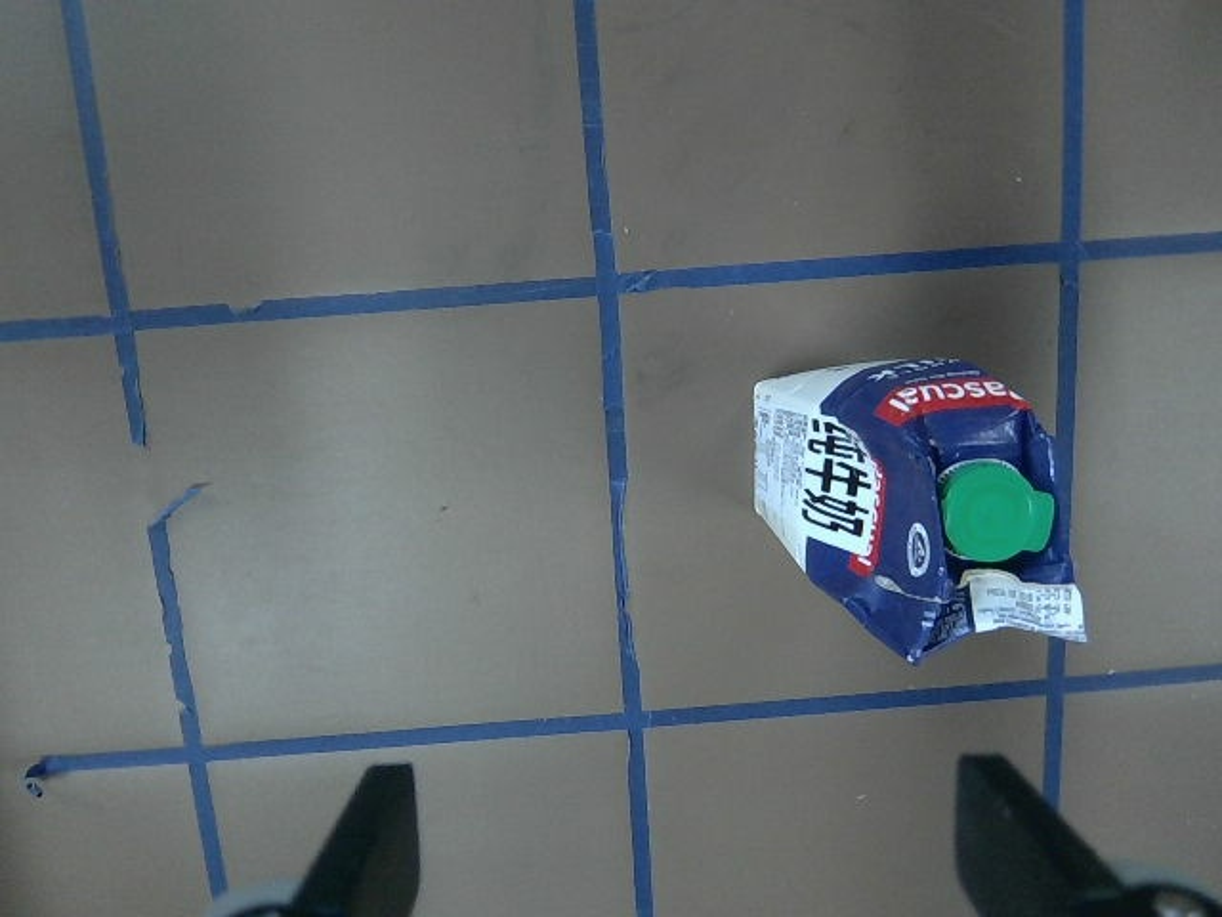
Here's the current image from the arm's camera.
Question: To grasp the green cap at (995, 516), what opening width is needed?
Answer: About 3.5 centimeters

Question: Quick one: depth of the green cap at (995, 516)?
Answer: About 27.9 centimeters

